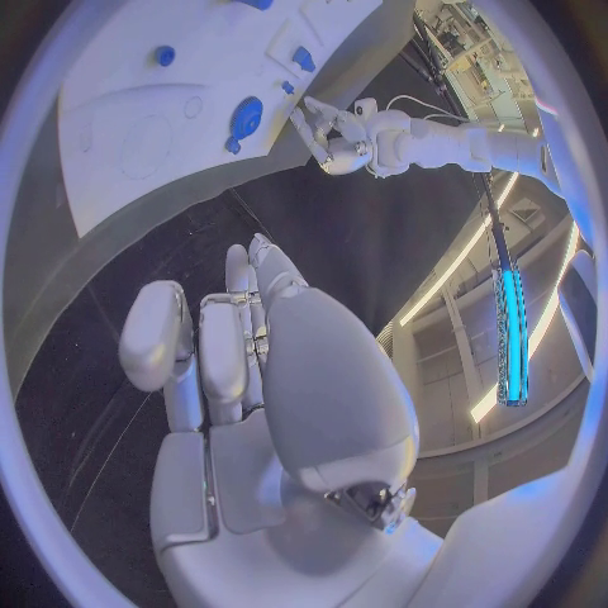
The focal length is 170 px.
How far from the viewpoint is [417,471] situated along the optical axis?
1.168 m

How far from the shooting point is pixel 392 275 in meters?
1.028

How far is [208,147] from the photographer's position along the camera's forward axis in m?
0.184

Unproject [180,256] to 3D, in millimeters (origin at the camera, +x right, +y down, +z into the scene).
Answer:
(-487, -157, 600)

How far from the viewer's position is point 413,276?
3.408ft

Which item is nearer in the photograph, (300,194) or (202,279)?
(202,279)

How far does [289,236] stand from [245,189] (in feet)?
1.062

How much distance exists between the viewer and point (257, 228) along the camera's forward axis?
0.904 meters

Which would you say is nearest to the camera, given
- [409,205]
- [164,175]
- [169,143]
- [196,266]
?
[169,143]

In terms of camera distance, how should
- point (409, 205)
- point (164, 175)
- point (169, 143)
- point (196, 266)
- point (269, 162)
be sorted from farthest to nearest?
point (409, 205)
point (196, 266)
point (269, 162)
point (164, 175)
point (169, 143)

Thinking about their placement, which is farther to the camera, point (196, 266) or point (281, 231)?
point (281, 231)

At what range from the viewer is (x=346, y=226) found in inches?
35.00

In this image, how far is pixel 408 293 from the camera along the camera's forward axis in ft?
3.633

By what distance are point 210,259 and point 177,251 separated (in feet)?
0.492

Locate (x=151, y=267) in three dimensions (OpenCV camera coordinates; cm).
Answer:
(-56.5, -11.0, 50.9)

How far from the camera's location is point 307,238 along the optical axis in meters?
0.942

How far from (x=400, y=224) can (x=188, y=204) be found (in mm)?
1033

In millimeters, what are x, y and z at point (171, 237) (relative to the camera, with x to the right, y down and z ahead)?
(-527, -221, 578)

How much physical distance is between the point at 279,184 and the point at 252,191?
146 mm

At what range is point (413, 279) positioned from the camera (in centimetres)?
104.9

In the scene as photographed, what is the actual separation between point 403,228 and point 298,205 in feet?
2.064

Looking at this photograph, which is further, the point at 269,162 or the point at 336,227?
the point at 336,227

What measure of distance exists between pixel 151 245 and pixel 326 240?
2.812ft
